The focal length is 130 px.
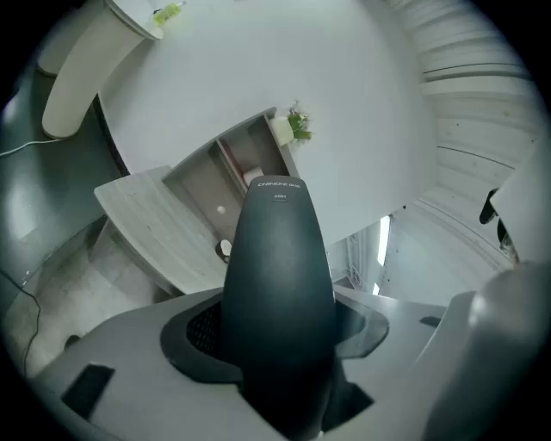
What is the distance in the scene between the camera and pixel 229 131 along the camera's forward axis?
17.67 inches

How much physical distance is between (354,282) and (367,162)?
5222 millimetres

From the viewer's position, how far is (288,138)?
512mm

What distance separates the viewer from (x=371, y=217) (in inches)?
35.84

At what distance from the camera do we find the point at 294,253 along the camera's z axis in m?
0.09

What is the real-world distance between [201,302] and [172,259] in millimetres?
499

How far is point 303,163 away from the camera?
0.66m

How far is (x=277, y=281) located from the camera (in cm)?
7.8

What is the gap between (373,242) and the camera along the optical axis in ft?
8.70

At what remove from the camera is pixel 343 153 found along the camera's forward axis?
2.159 feet

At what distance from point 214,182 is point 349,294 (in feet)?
2.46

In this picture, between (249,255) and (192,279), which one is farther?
(192,279)

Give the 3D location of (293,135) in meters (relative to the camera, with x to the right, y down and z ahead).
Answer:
(0.076, -0.372, 0.505)

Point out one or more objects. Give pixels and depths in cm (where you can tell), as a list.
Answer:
- table (145, 228)
- telephone (278, 293): 7.4 cm

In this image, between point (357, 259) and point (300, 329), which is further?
point (357, 259)

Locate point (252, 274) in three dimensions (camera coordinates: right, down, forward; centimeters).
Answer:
(-1.5, 3.5, 8.1)

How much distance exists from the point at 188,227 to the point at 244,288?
64.8 centimetres

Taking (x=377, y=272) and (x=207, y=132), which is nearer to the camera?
(x=207, y=132)
